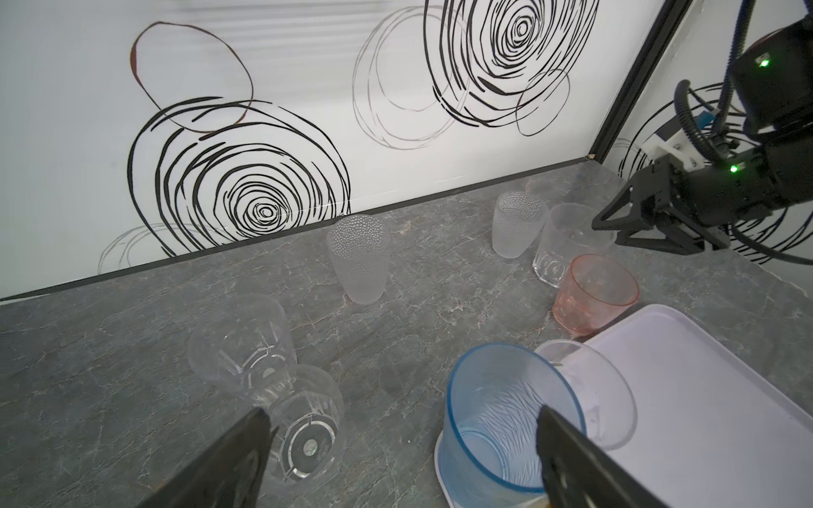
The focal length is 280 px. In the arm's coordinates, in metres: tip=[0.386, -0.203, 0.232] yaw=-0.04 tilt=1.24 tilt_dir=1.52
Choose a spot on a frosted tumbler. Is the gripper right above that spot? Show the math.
Frosted tumbler: at (357, 235)
Going straight down, the gripper lands at: (395, 507)
Offset right in the picture ~ -0.050 m
Offset up in the picture ~ 0.237 m
Picture right, in the arm's axes = (cos(yaw), sin(yaw)) = (cos(-0.04), sin(-0.04)) = (0.999, -0.040)
Picture up, in the arm's axes = (-sin(yaw), cos(yaw)) = (0.040, 0.999)
Move = offset right * picture right + offset up * picture up = -0.050 * (0.999, -0.040) + 0.237 * (0.040, 0.999) = (-0.040, 0.239) m
Goal = tip + move = (0.386, -0.203) + (-0.040, 0.239) = (0.346, 0.036) m
Length of the move = sqrt((-0.040)**2 + 0.239**2) = 0.242 m
Lined up (within 0.02 m)? 0.242 >= 0.02, so no
